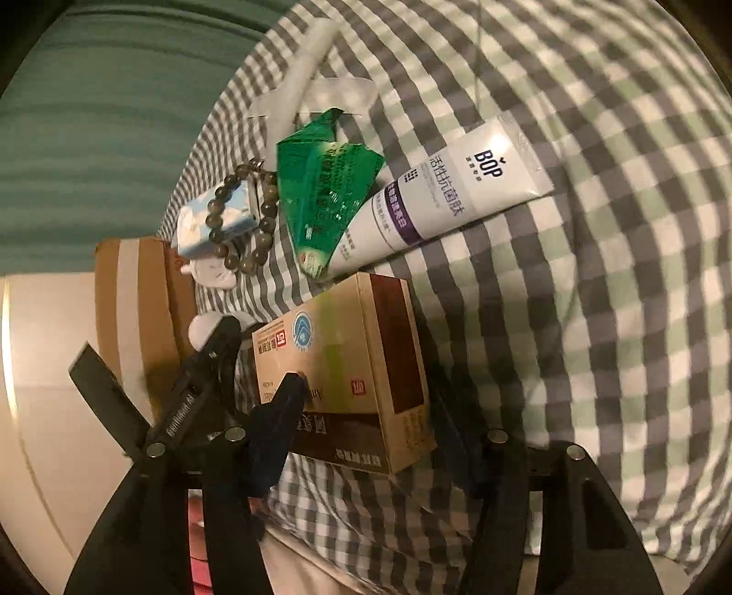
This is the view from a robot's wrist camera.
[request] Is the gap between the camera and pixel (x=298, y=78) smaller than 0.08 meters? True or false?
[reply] False.
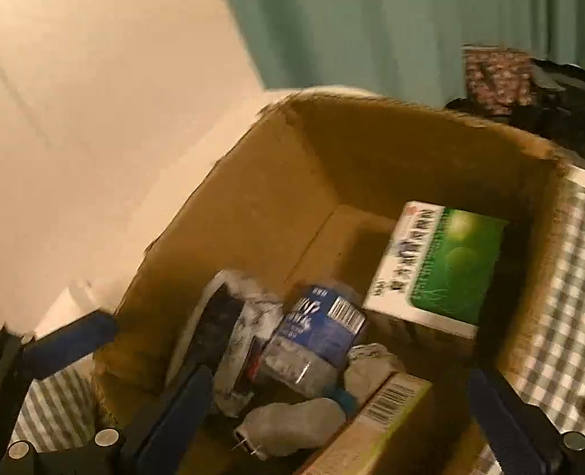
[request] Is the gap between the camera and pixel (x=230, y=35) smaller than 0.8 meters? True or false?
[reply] True.
